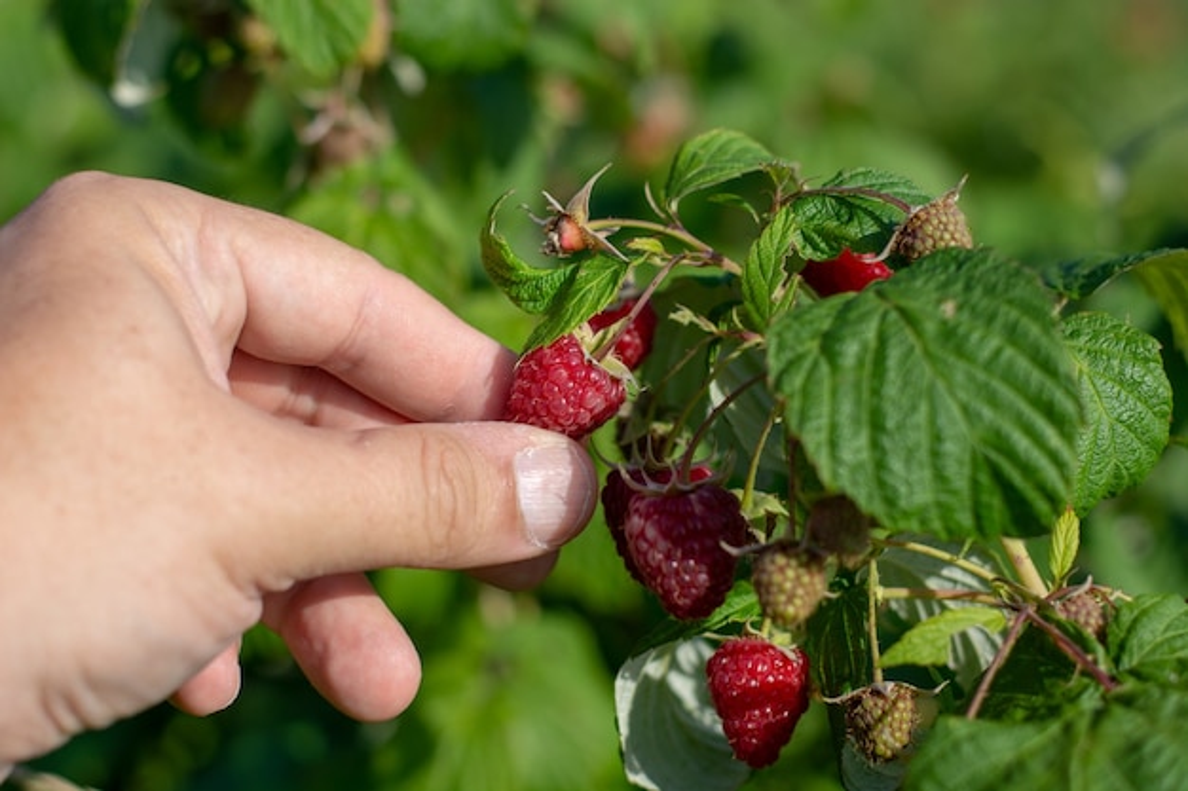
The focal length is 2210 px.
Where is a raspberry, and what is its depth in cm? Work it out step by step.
Location: (684, 543)
Endpoints: (670, 484), (703, 617)
Span in pixels = √((703 - 670)² + (617 - 484)²) = 137 px
Physical span ≈ 2.3 cm
Depth = focal length × physical span / span in pixels = 2210 × 2.3 / 137 = 37.1 cm
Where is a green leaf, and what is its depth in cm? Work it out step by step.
Location: (936, 395)
Endpoints: (780, 319), (1073, 467)
Span in pixels = √((1073 - 780)² + (467 - 319)²) = 328 px
Physical span ≈ 5.0 cm
Depth = focal length × physical span / span in pixels = 2210 × 5.0 / 328 = 33.7 cm
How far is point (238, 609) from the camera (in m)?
0.371
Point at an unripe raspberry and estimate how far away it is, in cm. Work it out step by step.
Location: (788, 583)
Endpoints: (782, 539), (796, 626)
Span in pixels = √((796 - 782)² + (626 - 539)²) = 88 px
Physical span ≈ 1.4 cm
Depth = focal length × physical span / span in pixels = 2210 × 1.4 / 88 = 35.2 cm
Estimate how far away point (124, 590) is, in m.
0.353
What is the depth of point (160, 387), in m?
0.359
